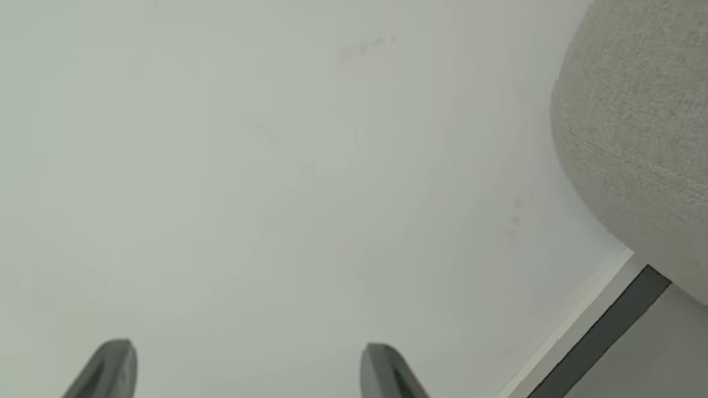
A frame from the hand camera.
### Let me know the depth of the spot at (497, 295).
0.675 meters

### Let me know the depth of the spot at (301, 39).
0.556 meters

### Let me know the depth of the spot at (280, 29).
0.551 meters

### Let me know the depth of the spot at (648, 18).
0.365 meters

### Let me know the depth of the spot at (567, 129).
0.432 meters

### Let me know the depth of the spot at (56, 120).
0.539 meters

